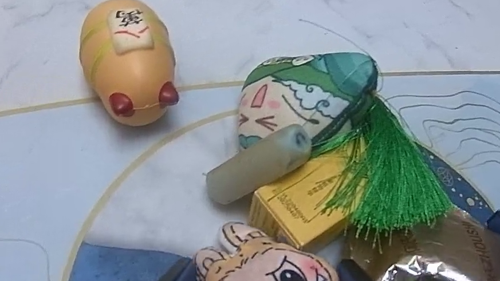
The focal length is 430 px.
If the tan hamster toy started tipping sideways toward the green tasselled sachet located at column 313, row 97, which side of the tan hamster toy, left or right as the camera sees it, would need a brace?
Right
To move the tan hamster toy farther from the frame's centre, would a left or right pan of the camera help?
Right
